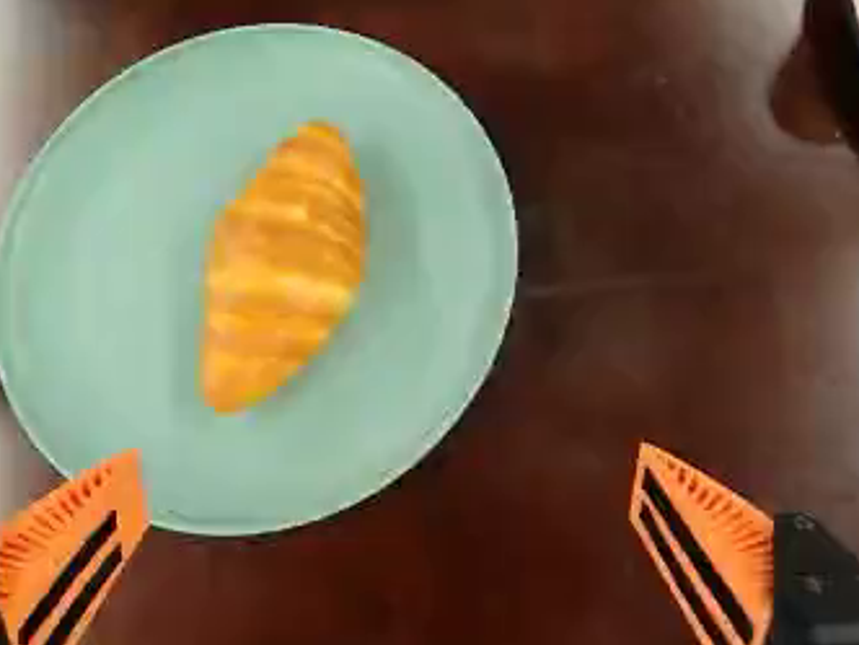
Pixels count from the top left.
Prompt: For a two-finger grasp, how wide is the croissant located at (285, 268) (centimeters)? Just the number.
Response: 6.7

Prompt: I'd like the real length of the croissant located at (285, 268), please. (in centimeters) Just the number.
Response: 11.7

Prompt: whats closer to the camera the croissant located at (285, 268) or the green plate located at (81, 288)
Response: croissant

